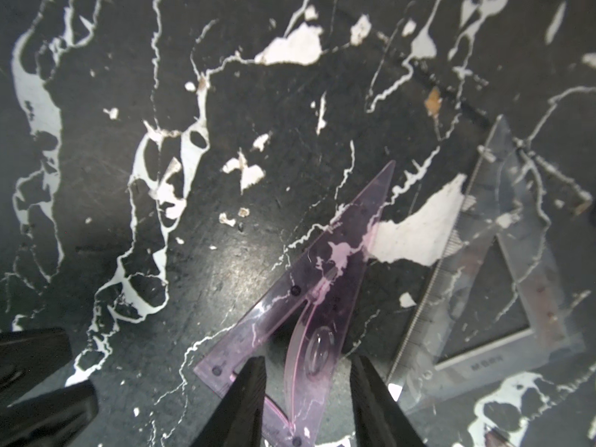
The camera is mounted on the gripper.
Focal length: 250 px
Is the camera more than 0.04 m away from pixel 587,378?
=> Yes
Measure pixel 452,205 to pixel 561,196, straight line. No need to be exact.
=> Roughly 0.04 m
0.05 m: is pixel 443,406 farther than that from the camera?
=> Yes
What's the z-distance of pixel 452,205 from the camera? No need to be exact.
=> Roughly 0.09 m
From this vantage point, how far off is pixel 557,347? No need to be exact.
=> Roughly 0.09 m
